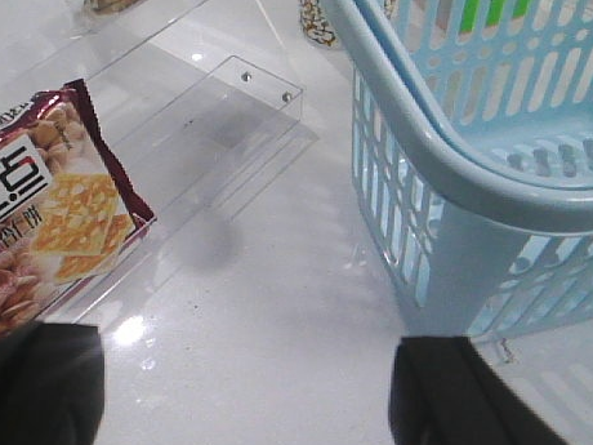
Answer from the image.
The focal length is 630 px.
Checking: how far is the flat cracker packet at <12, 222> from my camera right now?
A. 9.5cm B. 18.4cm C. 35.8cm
C.
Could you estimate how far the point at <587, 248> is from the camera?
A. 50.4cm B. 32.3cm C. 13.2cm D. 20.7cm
B.
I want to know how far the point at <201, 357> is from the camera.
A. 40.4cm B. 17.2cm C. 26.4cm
A.
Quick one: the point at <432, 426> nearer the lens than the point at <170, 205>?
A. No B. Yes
B.
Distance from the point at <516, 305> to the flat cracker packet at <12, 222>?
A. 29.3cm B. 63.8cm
A.
